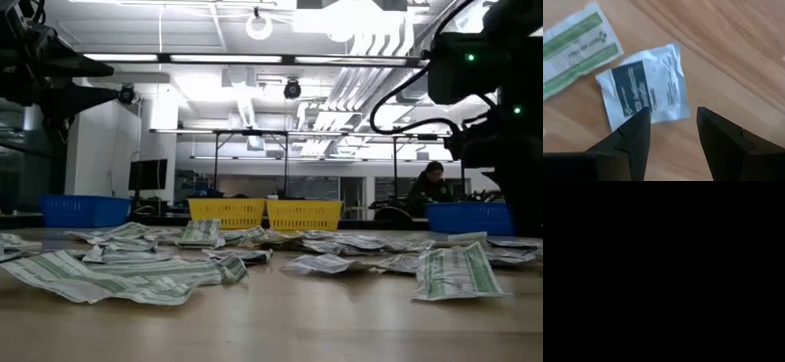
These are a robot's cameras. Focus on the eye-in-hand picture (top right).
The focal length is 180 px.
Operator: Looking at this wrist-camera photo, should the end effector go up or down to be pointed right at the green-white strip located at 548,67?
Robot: up
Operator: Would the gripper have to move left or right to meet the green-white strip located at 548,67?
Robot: left
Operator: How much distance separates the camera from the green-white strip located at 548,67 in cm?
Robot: 11.0
